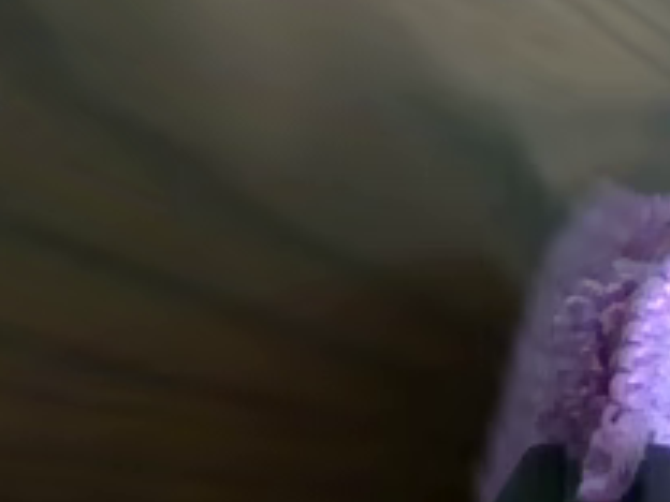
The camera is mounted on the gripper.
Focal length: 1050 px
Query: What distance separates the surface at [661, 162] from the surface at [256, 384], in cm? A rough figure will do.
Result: Approximately 13 centimeters.
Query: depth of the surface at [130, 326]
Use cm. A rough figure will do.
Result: Approximately 16 centimeters.
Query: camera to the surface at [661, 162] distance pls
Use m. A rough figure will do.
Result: Approximately 0.26 meters.
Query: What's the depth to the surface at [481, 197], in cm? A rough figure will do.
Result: Approximately 21 centimeters.
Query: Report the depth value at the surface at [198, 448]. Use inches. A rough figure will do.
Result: Approximately 6 inches.
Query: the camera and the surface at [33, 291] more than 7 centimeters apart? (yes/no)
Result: Yes.
